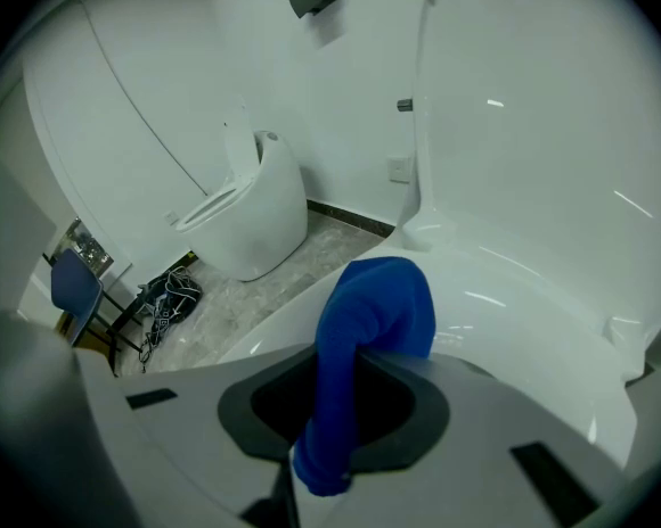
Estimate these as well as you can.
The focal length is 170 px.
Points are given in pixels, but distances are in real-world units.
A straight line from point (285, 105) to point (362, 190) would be 26 inches long.
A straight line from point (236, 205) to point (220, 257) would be 10 inches long.
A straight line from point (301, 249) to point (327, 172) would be 18 inches long.
